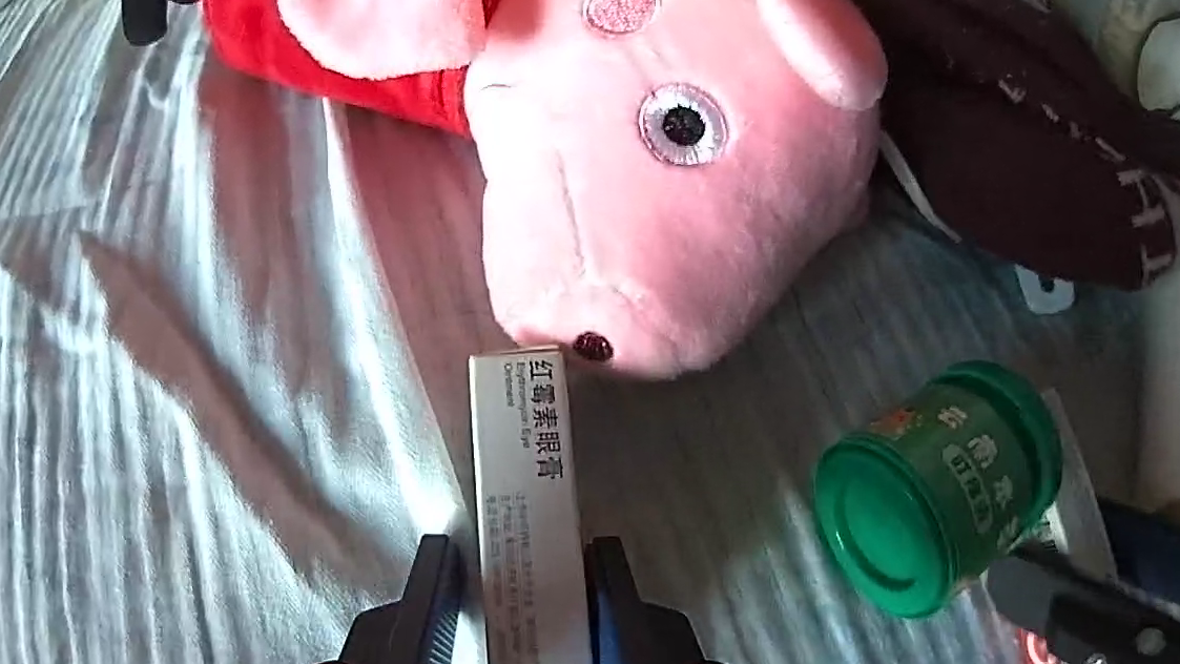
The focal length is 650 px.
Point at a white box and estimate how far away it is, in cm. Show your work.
Location: (519, 393)
Edge pixels: (480, 562), (581, 554)
Size in pixels = sqrt((581 - 480)**2 + (562 - 554)**2) = 101 px
Physical size ~ 1.7 cm
Depth = focal length * physical size / size in pixels = 650 * 1.7 / 101 = 10.9 cm
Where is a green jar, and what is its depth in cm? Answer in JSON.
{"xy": [939, 488], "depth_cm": 9.3}
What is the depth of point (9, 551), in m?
0.12
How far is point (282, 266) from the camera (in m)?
0.15
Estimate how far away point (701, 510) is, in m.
0.13
